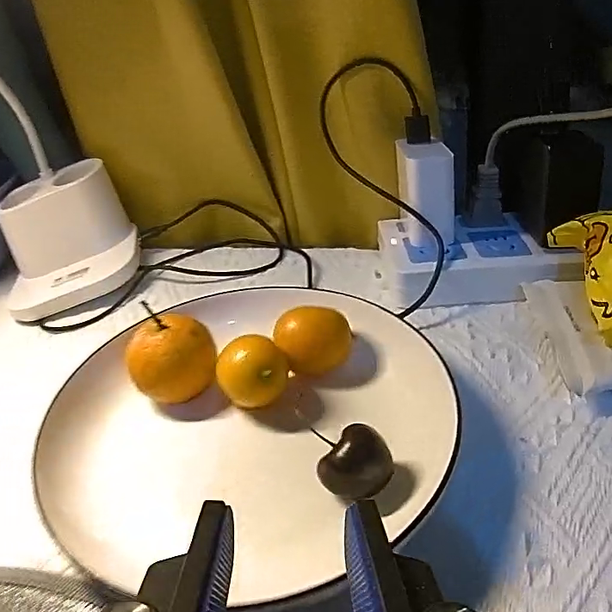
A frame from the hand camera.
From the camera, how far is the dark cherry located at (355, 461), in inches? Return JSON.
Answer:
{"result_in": 7.5}
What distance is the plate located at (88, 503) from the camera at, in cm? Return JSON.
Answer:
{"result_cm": 20.5}
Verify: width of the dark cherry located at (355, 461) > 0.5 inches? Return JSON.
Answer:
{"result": true}
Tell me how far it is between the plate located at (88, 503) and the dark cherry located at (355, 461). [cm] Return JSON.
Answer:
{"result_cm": 11.1}
